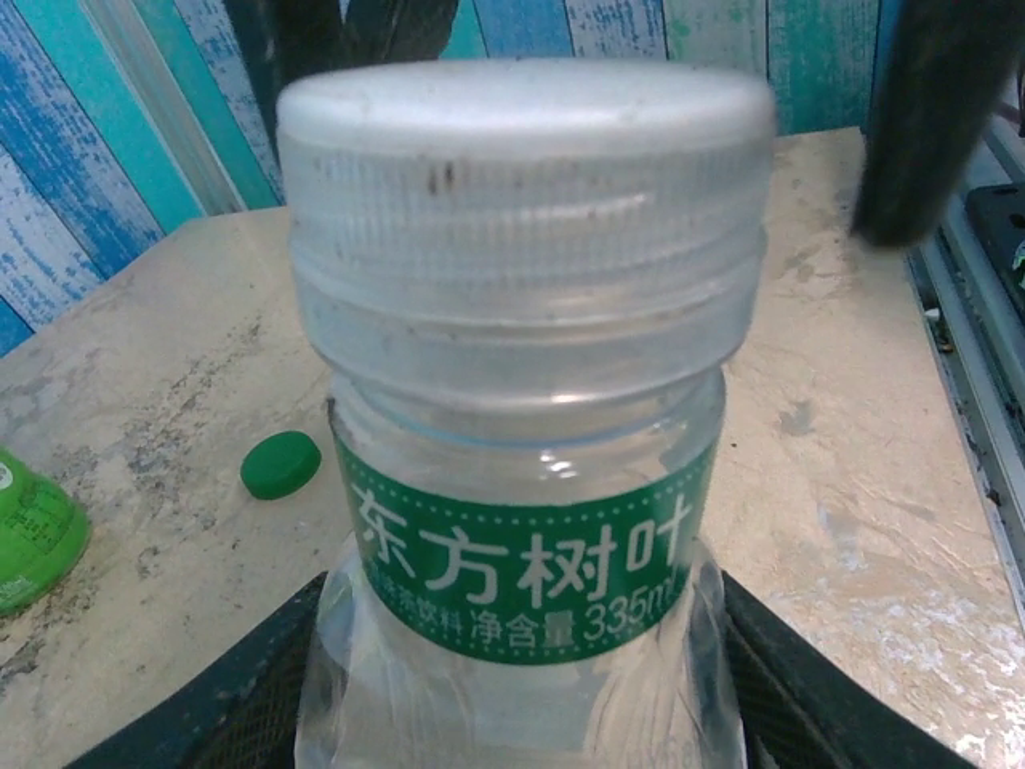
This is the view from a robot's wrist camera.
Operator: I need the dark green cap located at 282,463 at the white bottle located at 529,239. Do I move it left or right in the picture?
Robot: Right
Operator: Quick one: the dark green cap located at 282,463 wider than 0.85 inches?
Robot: Yes
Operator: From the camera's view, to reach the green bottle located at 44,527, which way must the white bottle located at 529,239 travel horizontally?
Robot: Left
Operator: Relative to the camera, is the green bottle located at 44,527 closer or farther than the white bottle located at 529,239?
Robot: Farther
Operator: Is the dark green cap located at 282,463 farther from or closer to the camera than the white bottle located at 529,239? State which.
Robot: Farther
